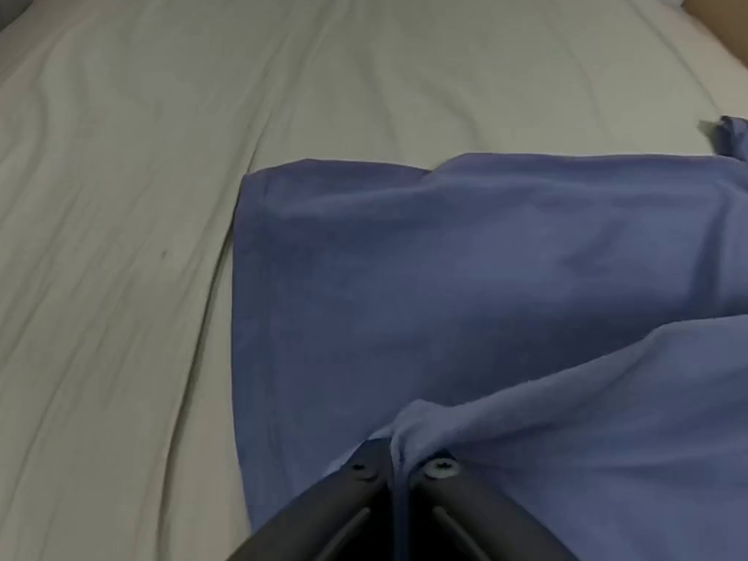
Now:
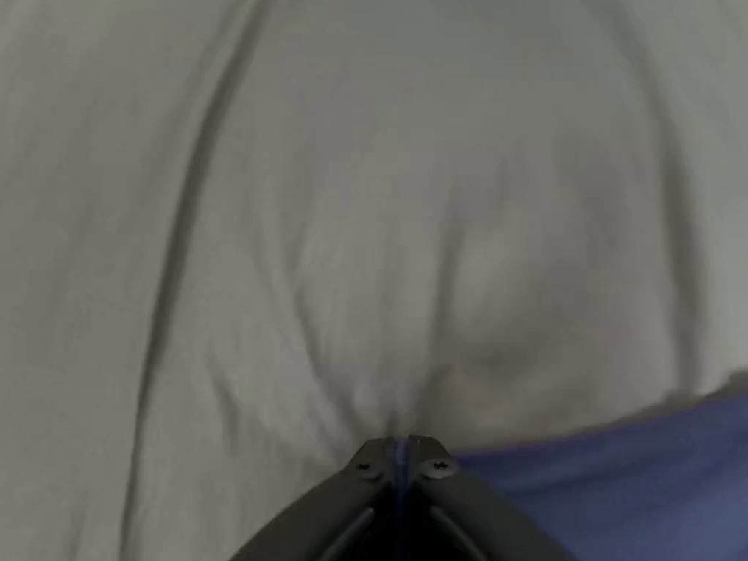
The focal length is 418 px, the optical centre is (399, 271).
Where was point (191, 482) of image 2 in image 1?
[238, 522]
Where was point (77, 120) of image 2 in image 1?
[127, 277]
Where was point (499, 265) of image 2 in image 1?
[425, 374]
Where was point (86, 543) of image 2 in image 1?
out of view
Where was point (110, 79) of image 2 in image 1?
[148, 247]
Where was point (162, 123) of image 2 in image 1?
[195, 286]
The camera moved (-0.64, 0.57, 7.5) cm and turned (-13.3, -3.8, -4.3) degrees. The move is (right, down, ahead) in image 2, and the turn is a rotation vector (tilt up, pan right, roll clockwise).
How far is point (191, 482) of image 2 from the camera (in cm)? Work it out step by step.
In image 1: (238, 522)
Lens distortion: too large to triangulate
Depth ≈ 9.5 cm
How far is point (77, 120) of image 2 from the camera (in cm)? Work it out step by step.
In image 1: (127, 277)
Lens distortion: too large to triangulate
Depth ≈ 12.6 cm
